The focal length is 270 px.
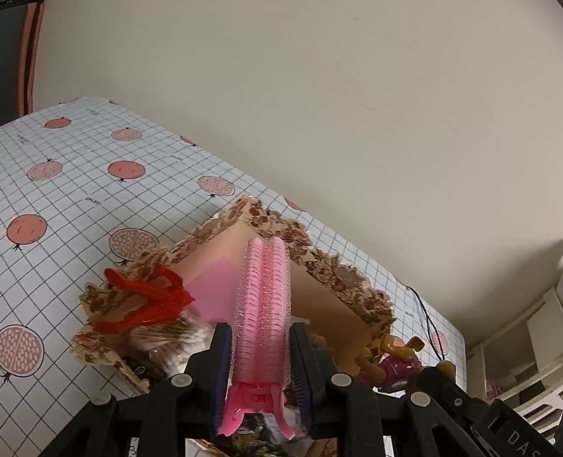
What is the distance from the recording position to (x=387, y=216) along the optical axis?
1.764ft

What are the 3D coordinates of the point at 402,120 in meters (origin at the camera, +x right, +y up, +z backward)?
(0.232, 0.211, -0.441)

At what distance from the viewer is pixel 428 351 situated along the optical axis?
17.20 inches

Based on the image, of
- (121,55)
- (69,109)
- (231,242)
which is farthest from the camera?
(121,55)

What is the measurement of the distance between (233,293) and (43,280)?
0.253 meters

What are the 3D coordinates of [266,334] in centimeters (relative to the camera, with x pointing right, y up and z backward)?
(-0.6, -4.5, -10.8)

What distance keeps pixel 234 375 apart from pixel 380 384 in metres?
0.105

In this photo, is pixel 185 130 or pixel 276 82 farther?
pixel 185 130

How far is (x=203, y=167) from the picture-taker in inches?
20.59

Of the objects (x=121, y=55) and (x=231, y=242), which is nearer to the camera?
(x=231, y=242)

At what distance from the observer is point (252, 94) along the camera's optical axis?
0.523 metres

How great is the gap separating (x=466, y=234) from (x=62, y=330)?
704 millimetres

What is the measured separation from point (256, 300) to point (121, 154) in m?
0.484

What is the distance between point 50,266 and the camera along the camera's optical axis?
0.773 feet

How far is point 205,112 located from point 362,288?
20.52 inches

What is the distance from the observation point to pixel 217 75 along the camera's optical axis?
1.721ft

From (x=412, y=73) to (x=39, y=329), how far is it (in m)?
0.677

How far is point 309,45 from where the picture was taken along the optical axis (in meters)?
0.436

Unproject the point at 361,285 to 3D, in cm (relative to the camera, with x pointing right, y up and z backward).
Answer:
(9.4, -6.4, -29.5)

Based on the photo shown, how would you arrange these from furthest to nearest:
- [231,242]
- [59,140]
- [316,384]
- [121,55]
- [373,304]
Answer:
[121,55], [59,140], [231,242], [373,304], [316,384]

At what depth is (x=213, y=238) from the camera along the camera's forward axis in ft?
0.980

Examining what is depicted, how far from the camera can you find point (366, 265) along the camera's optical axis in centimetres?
53.0

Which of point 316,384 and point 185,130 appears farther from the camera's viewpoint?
point 185,130
